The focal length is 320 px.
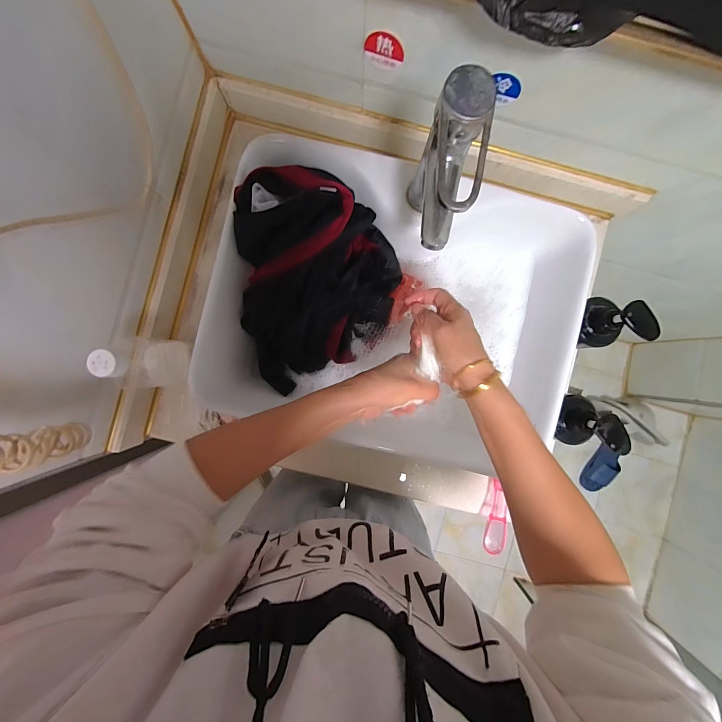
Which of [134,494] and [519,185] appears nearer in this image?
[134,494]

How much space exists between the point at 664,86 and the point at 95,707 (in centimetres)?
68.5

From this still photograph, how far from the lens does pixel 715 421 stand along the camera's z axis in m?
1.244

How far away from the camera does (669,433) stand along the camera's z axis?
1.349 m

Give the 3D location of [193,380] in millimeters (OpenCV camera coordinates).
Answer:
(-222, 26, 421)

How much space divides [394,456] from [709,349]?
1.234 metres

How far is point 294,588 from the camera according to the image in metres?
0.214

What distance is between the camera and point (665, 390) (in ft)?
3.921

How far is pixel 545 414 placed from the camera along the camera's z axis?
1.411 feet

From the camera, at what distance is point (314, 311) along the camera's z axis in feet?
1.477

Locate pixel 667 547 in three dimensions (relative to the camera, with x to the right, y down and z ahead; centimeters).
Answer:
(128.0, 77.8, 133.2)

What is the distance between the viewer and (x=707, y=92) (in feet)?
1.137

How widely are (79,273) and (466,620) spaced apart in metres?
0.509

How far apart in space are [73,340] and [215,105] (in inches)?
16.46

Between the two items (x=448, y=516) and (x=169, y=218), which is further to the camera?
(x=448, y=516)

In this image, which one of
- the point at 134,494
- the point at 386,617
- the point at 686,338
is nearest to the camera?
the point at 386,617

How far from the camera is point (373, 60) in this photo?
403 millimetres

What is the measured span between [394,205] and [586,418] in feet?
1.229

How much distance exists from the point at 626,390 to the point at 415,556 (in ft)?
4.921

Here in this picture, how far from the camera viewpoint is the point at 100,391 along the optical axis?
0.435m

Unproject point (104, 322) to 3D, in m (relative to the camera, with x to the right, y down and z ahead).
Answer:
(-0.333, -0.050, 0.413)

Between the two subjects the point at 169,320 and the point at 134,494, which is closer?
the point at 134,494

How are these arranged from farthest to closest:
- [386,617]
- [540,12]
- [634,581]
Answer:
[634,581] > [540,12] > [386,617]
